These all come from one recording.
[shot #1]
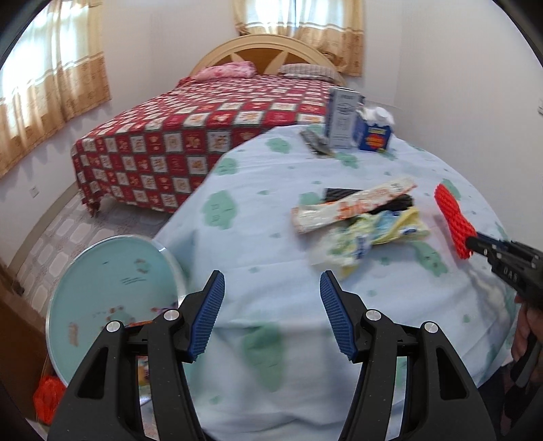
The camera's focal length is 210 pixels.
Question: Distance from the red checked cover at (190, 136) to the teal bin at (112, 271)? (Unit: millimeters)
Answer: 551 mm.

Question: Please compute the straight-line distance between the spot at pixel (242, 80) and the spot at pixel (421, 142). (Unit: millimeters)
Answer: 1753 mm.

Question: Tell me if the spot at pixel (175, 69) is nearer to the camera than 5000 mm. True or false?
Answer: True.

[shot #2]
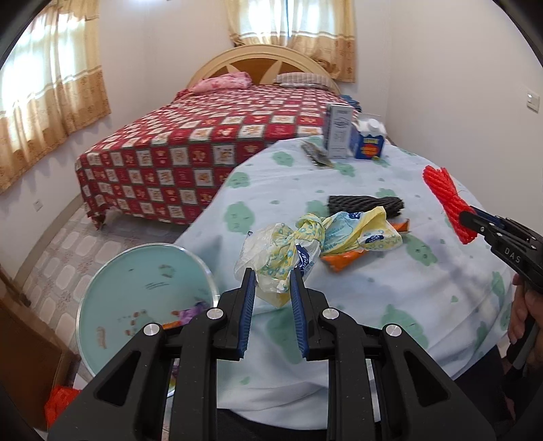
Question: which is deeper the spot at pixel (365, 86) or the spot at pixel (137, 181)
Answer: The spot at pixel (365, 86).

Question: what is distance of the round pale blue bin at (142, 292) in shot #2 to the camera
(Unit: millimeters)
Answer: 306 mm.

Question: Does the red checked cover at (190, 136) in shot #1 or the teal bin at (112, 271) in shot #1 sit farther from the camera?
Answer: The red checked cover.

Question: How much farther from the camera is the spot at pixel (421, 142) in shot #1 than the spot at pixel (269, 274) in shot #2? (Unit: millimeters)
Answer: 1338 mm.

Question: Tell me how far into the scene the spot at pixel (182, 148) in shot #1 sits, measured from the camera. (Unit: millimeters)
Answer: 691 mm.

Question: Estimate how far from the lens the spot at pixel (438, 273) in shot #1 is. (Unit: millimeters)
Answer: 186 mm.

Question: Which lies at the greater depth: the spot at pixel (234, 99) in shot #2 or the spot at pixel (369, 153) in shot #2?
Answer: The spot at pixel (234, 99) in shot #2.

